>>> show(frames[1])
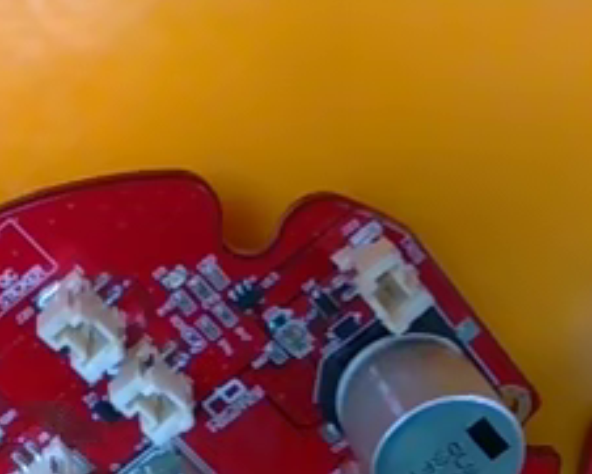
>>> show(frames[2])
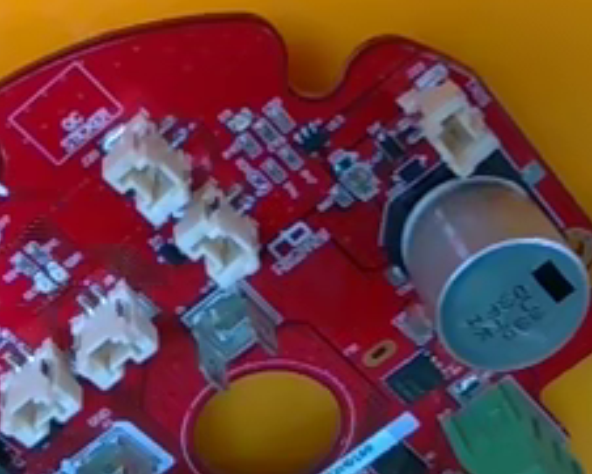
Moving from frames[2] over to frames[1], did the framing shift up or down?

up

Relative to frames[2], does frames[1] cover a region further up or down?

up

